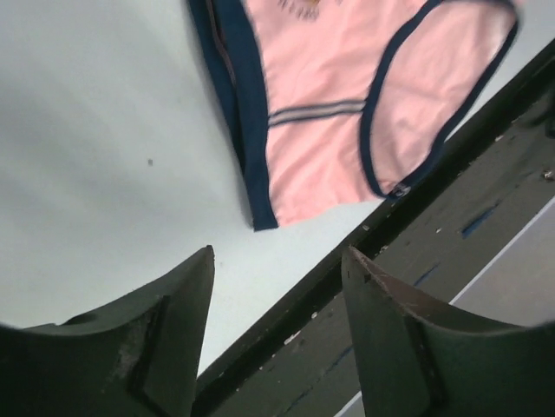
Will moving the gripper forward by 70 millimeters overshoot the pink fabric located at [321, 47] at the fingertips?
no
How far should the pink fabric located at [321, 47] move left/right, up/down and forward/back, in the camera's frame, to reach where the underwear located at [343, 95] is? No need to be exact.
16 millimeters right, 21 millimeters down, 18 millimeters forward
